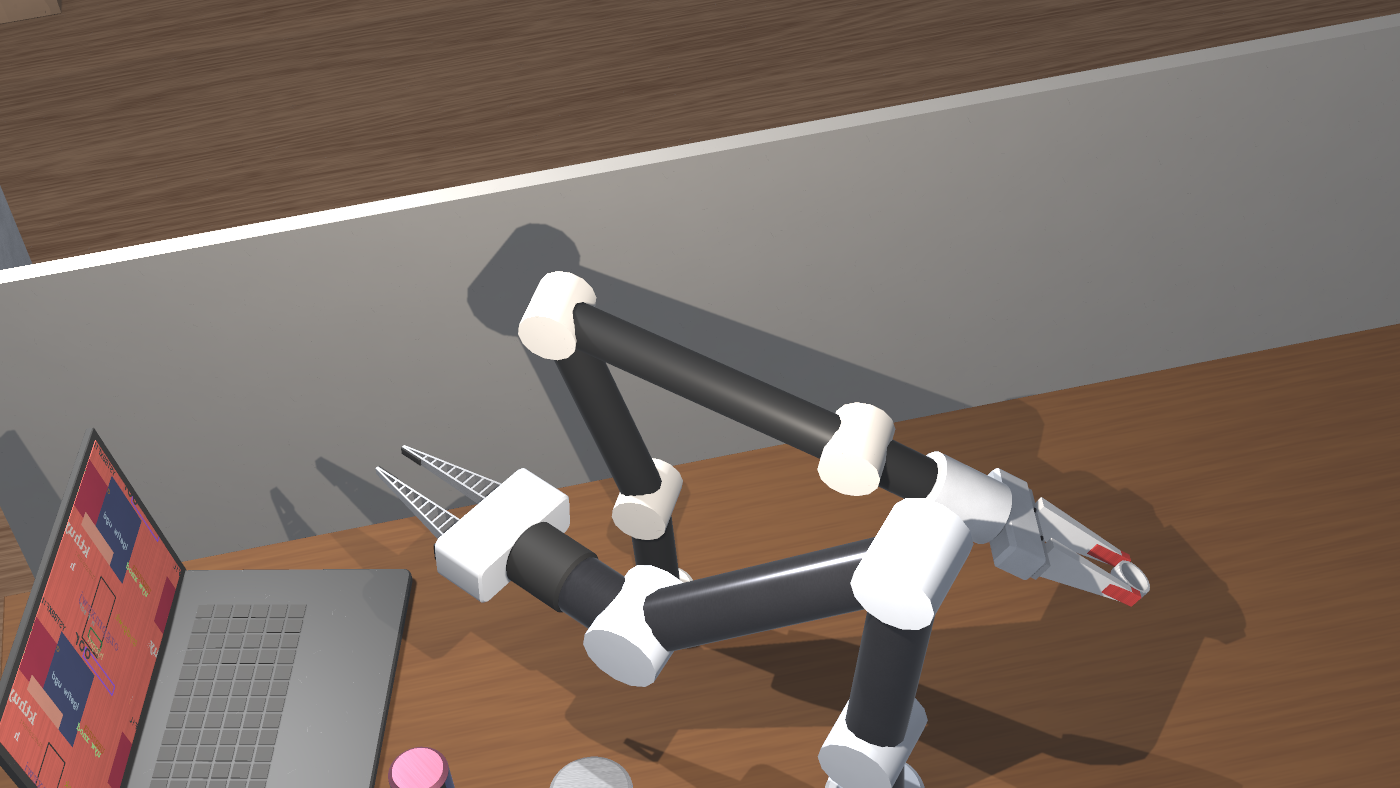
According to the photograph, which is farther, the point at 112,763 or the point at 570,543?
the point at 112,763

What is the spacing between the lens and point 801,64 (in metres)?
3.73

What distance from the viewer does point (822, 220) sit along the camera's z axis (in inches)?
87.97

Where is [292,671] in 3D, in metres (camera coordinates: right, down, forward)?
(-0.399, 0.272, 2.090)

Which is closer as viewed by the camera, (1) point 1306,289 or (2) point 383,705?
(2) point 383,705

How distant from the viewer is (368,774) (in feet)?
6.56

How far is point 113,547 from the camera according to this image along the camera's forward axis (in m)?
2.05

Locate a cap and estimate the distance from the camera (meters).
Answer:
(1131, 576), 1.901 meters

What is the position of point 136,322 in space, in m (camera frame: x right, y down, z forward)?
(-0.569, -0.072, 2.153)

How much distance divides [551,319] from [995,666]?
573 mm

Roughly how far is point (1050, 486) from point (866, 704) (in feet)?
1.66

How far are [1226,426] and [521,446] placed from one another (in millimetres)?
767

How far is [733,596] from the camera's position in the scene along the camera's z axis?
1.72m

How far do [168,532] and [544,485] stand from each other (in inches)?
26.70

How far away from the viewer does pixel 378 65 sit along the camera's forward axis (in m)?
3.82

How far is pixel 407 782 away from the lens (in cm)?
184.4

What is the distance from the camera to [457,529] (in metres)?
1.84

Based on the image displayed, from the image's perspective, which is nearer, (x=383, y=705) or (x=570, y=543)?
(x=570, y=543)
